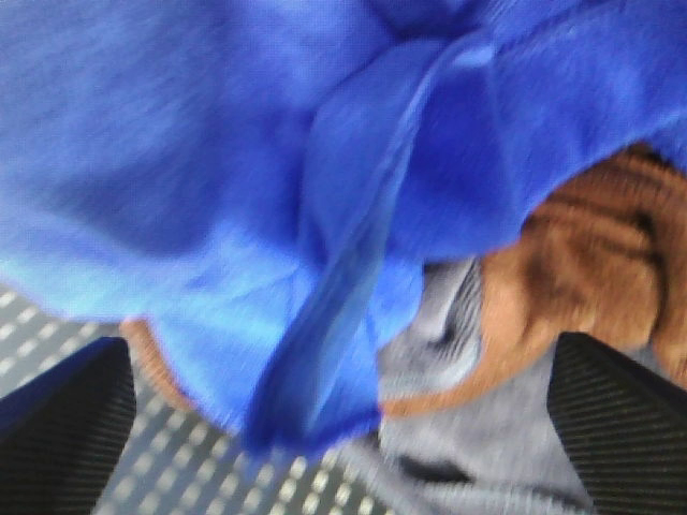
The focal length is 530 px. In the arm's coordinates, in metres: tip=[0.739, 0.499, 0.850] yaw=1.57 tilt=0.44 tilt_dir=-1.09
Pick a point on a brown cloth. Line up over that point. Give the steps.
Brown cloth: pixel (585, 268)
Where the gripper would land: (341, 373)
Error right in the image ≈ 0.051 m
Error up in the image ≈ 0.000 m
Image right, in the arm's axes = (cos(yaw), sin(yaw)) = (cos(1.57), sin(1.57)) = (0.001, 1.000)
Image up, in the arm's axes = (-sin(yaw), cos(yaw)) = (-1.000, 0.001)
Move = error right × image right + error up × image up = 0.051 × (0.001, 1.000) + 0.000 × (-1.000, 0.001) = (0.000, 0.051) m
Target = tip + move = (0.739, 0.499) + (0.000, 0.051) = (0.739, 0.550) m
Distance to move = √(0.000² + 0.051²) = 0.051 m
Already lined up (within 0.02 m)? 0.051 ≥ 0.02, so no
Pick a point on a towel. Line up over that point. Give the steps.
Towel: pixel (215, 161)
Where the gripper would land: (341, 373)
Error right in the image ≈ -0.047 m
Error up in the image ≈ 0.032 m
Image right, in the arm's axes = (cos(yaw), sin(yaw)) = (cos(1.57), sin(1.57)) = (0.001, 1.000)
Image up, in the arm's axes = (-sin(yaw), cos(yaw)) = (-1.000, 0.001)
Move = error right × image right + error up × image up = -0.047 × (0.001, 1.000) + 0.032 × (-1.000, 0.001) = (-0.032, -0.047) m
Target = tip + move = (0.739, 0.499) + (-0.032, -0.047) = (0.707, 0.452) m
Distance to move = √((-0.032)² + (-0.047)²) = 0.057 m
Already lined up (within 0.02 m)? 0.057 ≥ 0.02, so no
